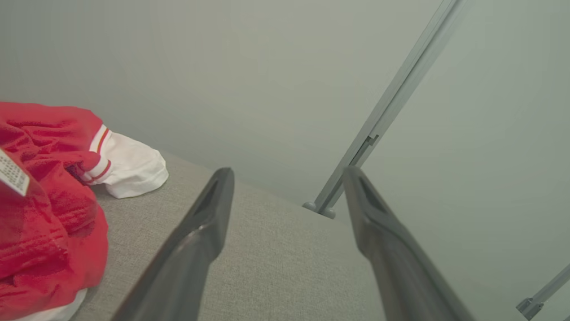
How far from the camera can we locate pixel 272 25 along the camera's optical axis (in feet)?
1.989

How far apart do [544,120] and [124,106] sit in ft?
3.650

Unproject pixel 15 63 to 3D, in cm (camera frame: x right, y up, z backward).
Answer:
(-60.2, 21.6, -60.5)

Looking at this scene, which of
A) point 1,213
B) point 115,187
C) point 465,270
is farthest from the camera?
point 465,270

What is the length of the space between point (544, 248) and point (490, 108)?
0.624 metres

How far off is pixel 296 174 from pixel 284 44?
0.333 m

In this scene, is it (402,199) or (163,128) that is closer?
(163,128)

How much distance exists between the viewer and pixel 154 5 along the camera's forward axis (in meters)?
0.577

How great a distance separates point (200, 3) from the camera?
58.0cm

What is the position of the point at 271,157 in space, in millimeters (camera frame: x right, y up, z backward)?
(-35, 9, -738)

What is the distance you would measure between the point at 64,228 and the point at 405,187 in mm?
802

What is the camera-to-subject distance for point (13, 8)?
22.10 inches

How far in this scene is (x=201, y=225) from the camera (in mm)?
78

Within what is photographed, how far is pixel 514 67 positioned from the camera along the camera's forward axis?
67.1 cm

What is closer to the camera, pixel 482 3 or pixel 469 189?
pixel 482 3

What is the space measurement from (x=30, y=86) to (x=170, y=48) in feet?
1.113

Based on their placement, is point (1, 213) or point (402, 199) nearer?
point (1, 213)

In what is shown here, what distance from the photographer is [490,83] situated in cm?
68.7

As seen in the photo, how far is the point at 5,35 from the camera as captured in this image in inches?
22.87

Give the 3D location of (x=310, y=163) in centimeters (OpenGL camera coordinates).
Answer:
(7.0, -0.7, -75.2)

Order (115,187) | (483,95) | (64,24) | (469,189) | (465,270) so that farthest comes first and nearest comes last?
(465,270)
(469,189)
(483,95)
(64,24)
(115,187)

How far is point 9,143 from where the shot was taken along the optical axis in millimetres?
198

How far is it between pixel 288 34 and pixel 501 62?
54.5cm
